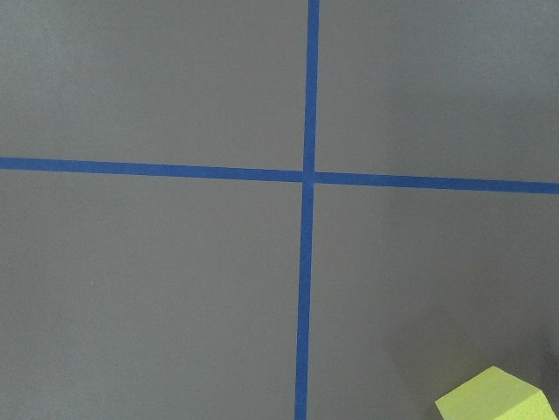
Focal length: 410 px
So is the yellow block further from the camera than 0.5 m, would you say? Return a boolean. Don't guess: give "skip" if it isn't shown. False
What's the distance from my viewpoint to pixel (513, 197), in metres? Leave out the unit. 0.360
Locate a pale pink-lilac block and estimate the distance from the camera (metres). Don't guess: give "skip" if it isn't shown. skip
